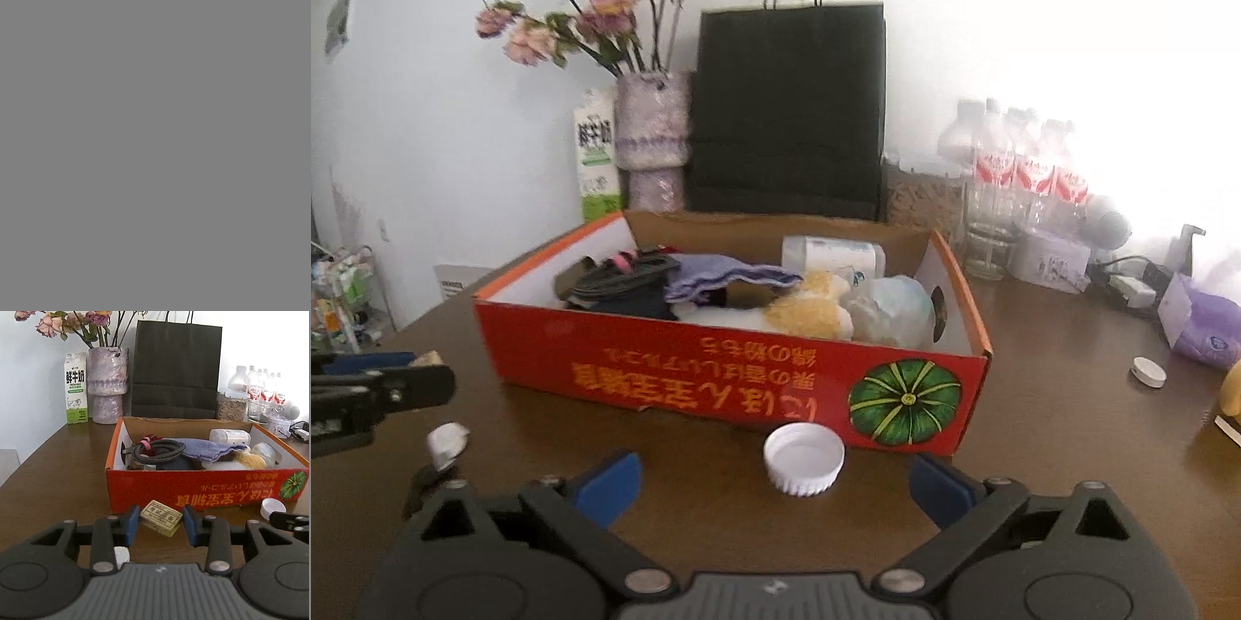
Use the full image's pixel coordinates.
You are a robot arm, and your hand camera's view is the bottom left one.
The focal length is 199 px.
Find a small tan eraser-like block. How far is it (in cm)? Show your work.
Position in the image: (162, 518)
Endpoints: (154, 530), (167, 505)
Size in pixels = √((167 − 154)² + (530 − 505)²) = 28 px
Real size ≈ 2.1 cm
Distance from the camera = focal length × real size / size in pixels = 199 × 2.1 / 28 = 14.9 cm
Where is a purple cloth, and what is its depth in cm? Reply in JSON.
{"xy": [206, 446], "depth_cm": 32.5}
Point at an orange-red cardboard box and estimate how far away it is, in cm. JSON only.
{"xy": [206, 489], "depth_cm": 25.0}
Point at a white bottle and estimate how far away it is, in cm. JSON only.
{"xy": [230, 436], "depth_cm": 37.7}
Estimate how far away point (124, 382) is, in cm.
55.3
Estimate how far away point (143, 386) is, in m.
0.55
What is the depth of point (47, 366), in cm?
59.3
